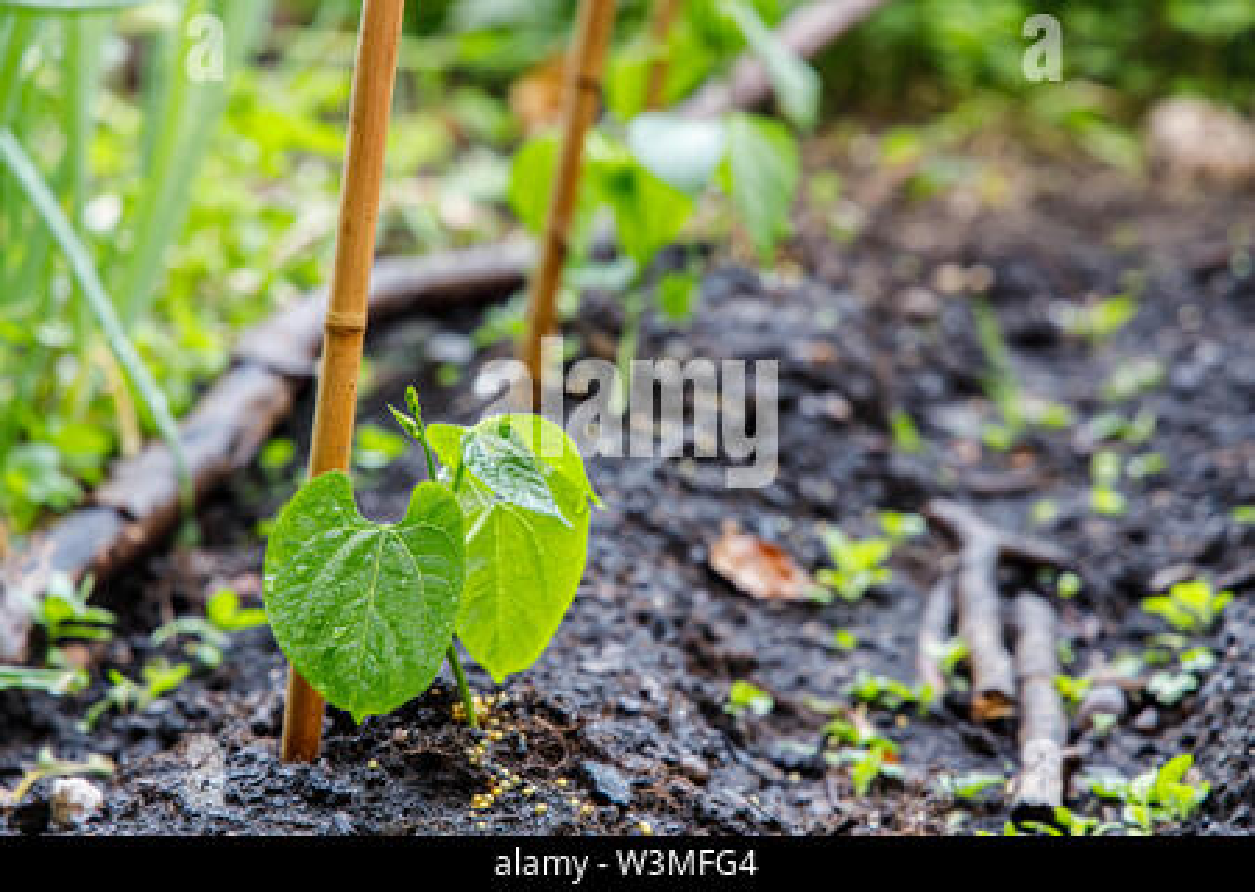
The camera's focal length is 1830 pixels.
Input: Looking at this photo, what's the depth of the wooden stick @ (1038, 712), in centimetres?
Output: 73.9 cm from the camera.
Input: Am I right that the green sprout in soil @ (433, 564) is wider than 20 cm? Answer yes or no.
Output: No.
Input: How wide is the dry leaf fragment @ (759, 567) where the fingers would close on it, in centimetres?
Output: 2.5 cm wide.
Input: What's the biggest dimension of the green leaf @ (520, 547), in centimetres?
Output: around 8.3 cm
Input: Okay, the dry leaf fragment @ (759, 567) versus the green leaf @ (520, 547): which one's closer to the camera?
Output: The green leaf is closer to the camera.
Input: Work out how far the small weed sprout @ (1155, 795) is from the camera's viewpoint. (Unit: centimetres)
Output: The camera is 66.6 cm from the small weed sprout @ (1155, 795).
